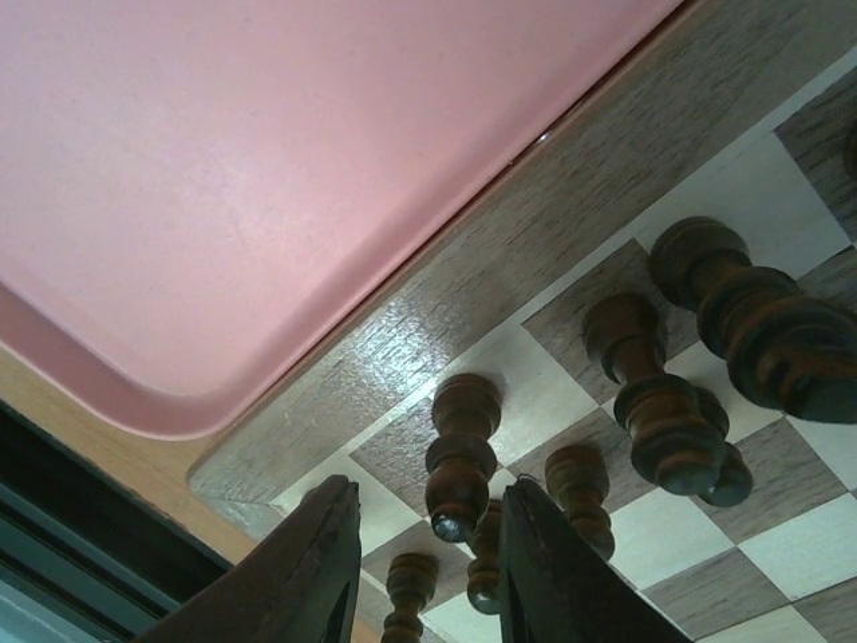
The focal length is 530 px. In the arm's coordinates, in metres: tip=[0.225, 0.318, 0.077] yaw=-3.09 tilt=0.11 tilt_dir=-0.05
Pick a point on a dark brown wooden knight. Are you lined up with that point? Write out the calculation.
Dark brown wooden knight: pixel (786, 342)
Where the gripper would land: (438, 483)
Gap right in the picture ~ 0.046 m
Gap up in the picture ~ 0.040 m
Picture right, in the arm's axes = (cos(yaw), sin(yaw)) = (cos(-3.09), sin(-3.09)) = (-0.999, -0.052)
Picture up, in the arm's axes = (-sin(yaw), cos(yaw)) = (0.052, -0.999)
Move = gap right * picture right + gap up * picture up = 0.046 * (-0.999, -0.052) + 0.040 * (0.052, -0.999) = (-0.044, -0.042) m
Goal = tip + move = (0.225, 0.318) + (-0.044, -0.042) = (0.181, 0.276) m
Length of the move = sqrt((-0.044)**2 + (-0.042)**2) = 0.061 m
Lined up (within 0.02 m)? 0.061 >= 0.02, so no
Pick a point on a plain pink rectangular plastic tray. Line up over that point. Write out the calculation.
Plain pink rectangular plastic tray: pixel (221, 168)
Where the gripper would land: (438, 483)
Gap right in the picture ~ -0.064 m
Gap up in the picture ~ 0.049 m
Picture right, in the arm's axes = (cos(yaw), sin(yaw)) = (cos(-3.09), sin(-3.09)) = (-0.999, -0.052)
Picture up, in the arm's axes = (-sin(yaw), cos(yaw)) = (0.052, -0.999)
Move = gap right * picture right + gap up * picture up = -0.064 * (-0.999, -0.052) + 0.049 * (0.052, -0.999) = (0.066, -0.046) m
Goal = tip + move = (0.225, 0.318) + (0.066, -0.046) = (0.291, 0.272) m
Length of the move = sqrt(0.066**2 + (-0.046)**2) = 0.080 m
Lined up before the move (within 0.02 m)? 0.080 >= 0.02, so no
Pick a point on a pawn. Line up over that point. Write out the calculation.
Pawn: pixel (411, 576)
Where the gripper would land: (438, 483)
Gap right in the picture ~ -0.011 m
Gap up in the picture ~ -0.064 m
Picture right, in the arm's axes = (cos(yaw), sin(yaw)) = (cos(-3.09), sin(-3.09)) = (-0.999, -0.052)
Picture up, in the arm's axes = (-sin(yaw), cos(yaw)) = (0.052, -0.999)
Move = gap right * picture right + gap up * picture up = -0.011 * (-0.999, -0.052) + (-0.064) * (0.052, -0.999) = (0.008, 0.065) m
Goal = tip + move = (0.225, 0.318) + (0.008, 0.065) = (0.233, 0.383) m
Length of the move = sqrt(0.008**2 + 0.065**2) = 0.065 m
Lined up before the move (within 0.02 m)? 0.065 >= 0.02, so no
